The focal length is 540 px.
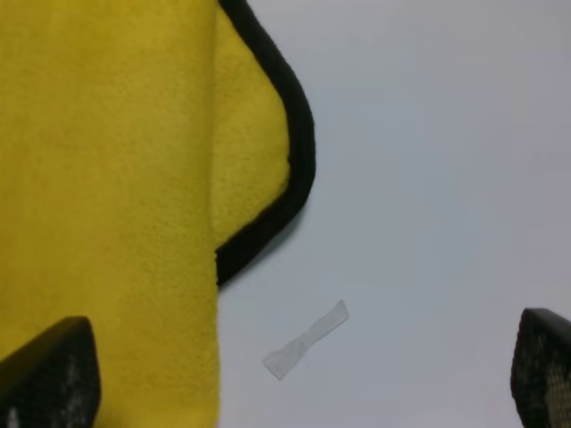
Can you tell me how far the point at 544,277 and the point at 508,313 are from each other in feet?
0.083

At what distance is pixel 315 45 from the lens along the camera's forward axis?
0.214 m

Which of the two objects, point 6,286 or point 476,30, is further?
point 476,30

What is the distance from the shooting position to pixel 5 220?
17.2cm

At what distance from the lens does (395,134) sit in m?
0.223

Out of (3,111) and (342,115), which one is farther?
(342,115)

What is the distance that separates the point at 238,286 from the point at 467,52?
0.469 feet

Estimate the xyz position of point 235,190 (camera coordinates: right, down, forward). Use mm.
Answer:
(-19, -9, 195)

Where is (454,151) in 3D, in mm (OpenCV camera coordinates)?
(71, -27, 233)

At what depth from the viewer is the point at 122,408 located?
0.555ft

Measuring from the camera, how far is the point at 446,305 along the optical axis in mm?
224

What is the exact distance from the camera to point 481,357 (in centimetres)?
22.8

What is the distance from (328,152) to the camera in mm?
213

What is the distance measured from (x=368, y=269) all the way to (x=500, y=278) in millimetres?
63

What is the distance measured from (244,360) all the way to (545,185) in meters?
0.156

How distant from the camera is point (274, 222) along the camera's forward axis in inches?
7.88

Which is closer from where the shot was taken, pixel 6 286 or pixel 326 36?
pixel 6 286

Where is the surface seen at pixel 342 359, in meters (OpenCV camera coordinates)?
(0.021, 0.055, 0.206)

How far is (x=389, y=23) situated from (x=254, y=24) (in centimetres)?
5.9

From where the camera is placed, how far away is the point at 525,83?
9.78 inches

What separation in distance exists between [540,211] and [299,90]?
0.125 metres
